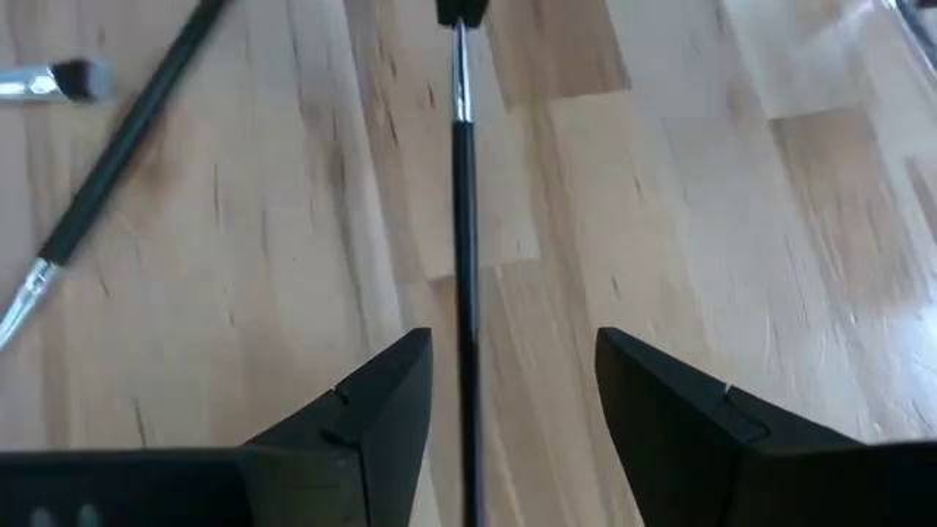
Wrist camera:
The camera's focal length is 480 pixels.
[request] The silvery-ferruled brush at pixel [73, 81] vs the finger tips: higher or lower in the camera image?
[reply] higher
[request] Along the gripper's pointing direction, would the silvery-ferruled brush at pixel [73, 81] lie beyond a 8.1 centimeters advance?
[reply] no
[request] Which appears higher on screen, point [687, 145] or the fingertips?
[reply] point [687, 145]
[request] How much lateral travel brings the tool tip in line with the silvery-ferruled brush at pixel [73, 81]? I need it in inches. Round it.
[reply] 5 inches to the left
